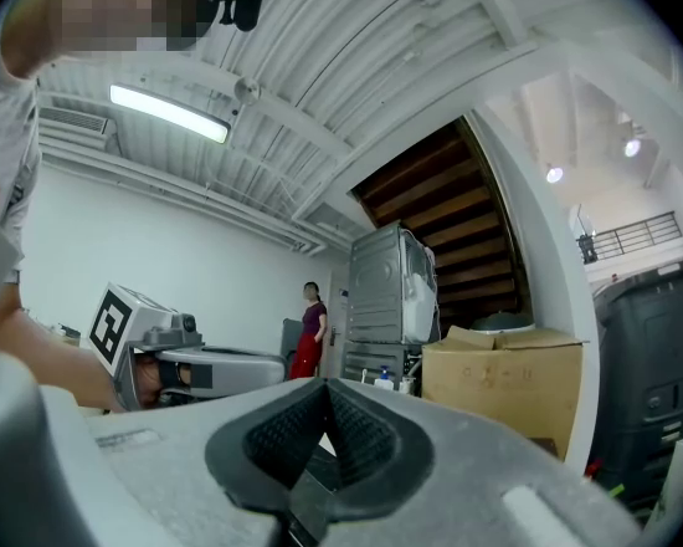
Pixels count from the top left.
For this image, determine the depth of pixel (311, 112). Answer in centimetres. Its depth is about 137.7 centimetres.
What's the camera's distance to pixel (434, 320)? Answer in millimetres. I'd estimate 1256 millimetres.
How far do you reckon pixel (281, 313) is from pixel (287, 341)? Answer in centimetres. About 42.5 centimetres apart.
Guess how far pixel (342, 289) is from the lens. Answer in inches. Roughly 132.4 inches.
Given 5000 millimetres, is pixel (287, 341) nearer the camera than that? Yes.
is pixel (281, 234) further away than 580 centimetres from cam No.
